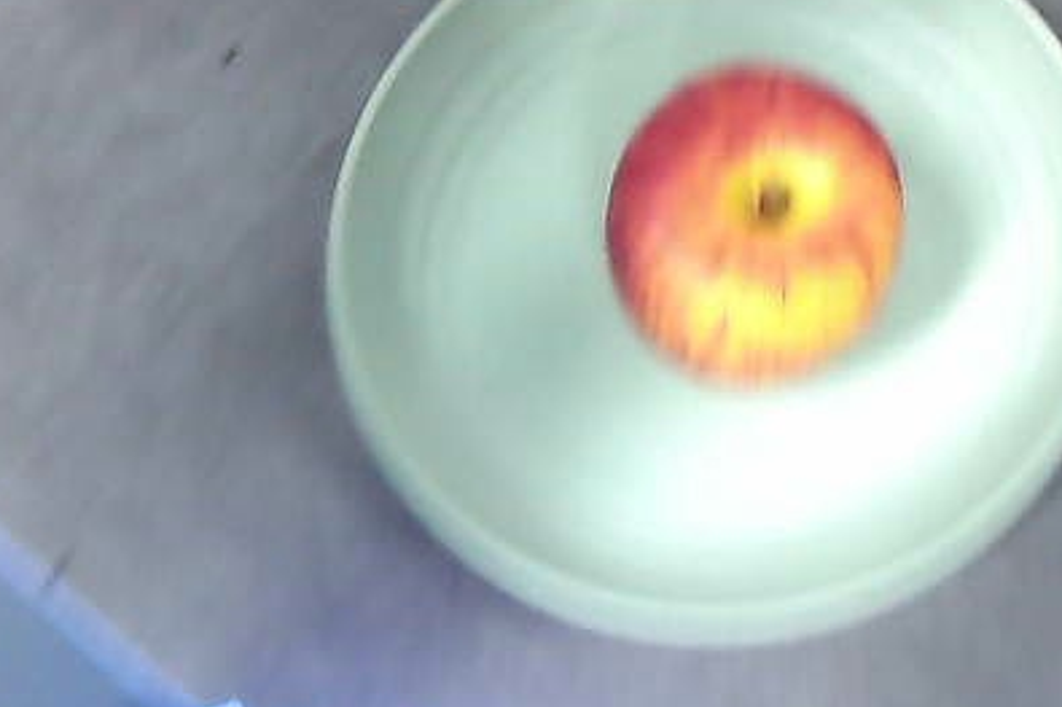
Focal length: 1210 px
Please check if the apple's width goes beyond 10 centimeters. No.
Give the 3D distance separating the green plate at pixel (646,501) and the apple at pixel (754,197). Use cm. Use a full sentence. The apple at pixel (754,197) lies at a distance from the green plate at pixel (646,501) of about 9.4 centimeters.
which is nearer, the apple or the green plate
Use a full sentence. Depth-wise, of the apple and the green plate, the nearer is the apple.
